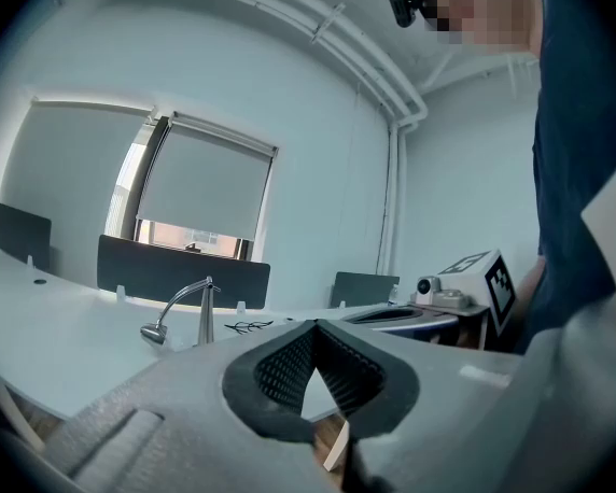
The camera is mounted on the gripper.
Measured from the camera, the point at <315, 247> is 106.5 cm away.
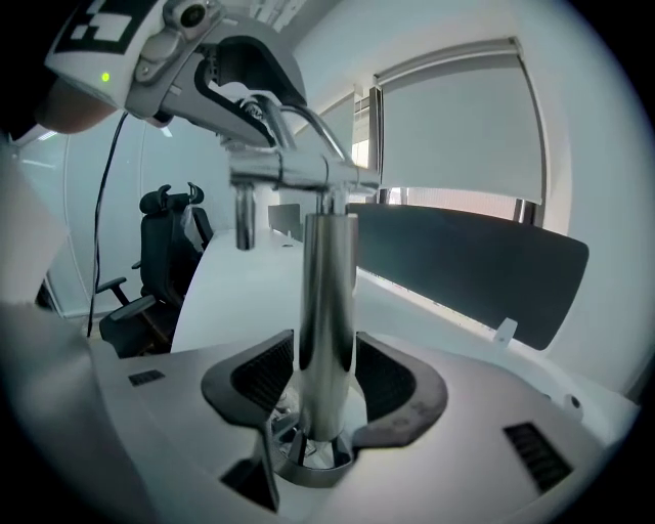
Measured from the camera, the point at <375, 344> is 8.4 cm away.
